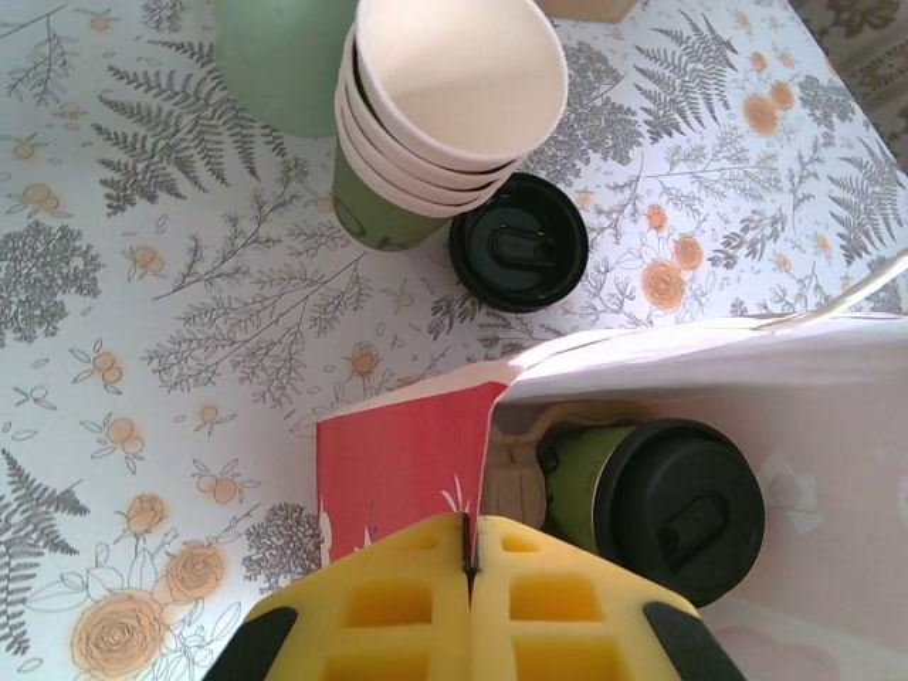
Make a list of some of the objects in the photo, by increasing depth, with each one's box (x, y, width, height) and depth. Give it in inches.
stacked paper cup: [333, 0, 235, 250], 8.1 in
black plastic cup lid: [593, 420, 172, 187], 9.7 in
light green container: [216, 0, 142, 138], 11.1 in
black plastic cup lid: [448, 173, 141, 141], 14.5 in

